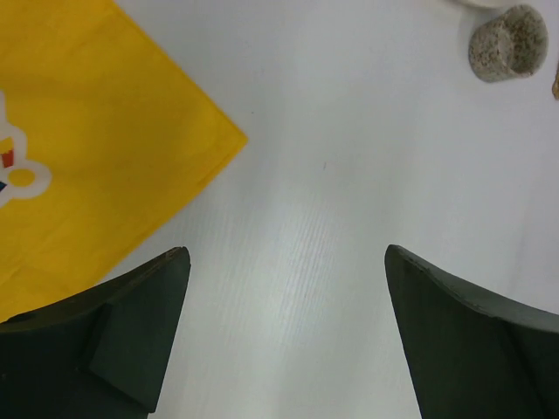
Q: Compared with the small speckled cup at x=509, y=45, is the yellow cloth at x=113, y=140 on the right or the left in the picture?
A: Left
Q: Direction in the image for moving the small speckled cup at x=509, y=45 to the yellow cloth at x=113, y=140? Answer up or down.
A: Down
